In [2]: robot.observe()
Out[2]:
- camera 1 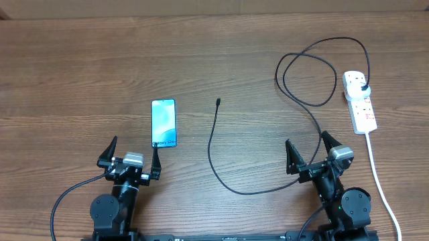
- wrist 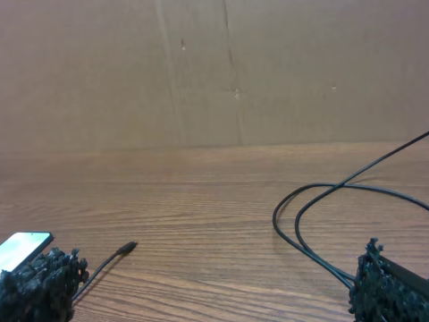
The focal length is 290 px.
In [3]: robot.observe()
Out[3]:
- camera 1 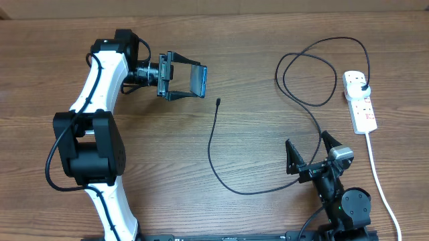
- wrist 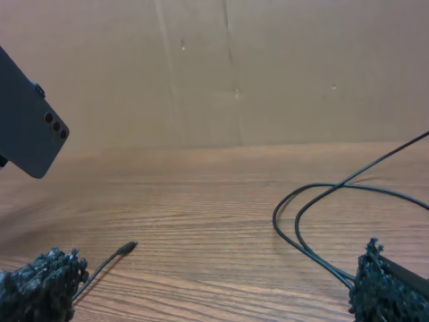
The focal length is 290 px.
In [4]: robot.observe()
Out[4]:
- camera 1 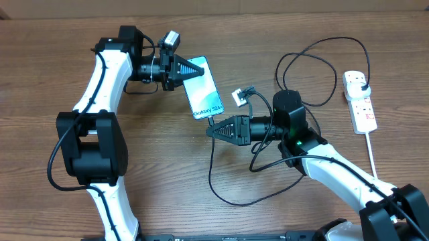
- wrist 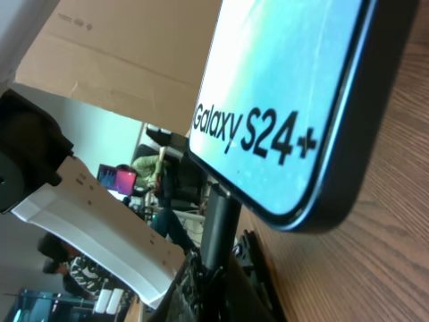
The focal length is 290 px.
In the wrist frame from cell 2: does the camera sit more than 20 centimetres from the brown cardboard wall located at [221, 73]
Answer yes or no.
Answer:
Yes
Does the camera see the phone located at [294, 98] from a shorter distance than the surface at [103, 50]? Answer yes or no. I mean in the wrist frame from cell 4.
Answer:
Yes
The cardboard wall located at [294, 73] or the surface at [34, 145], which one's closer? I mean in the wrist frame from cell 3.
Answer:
That's the surface at [34, 145].
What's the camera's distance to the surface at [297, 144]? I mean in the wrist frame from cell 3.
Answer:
Close to 61.2 centimetres.
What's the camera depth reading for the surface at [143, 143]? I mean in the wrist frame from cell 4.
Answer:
The camera is 347.7 centimetres from the surface at [143, 143].
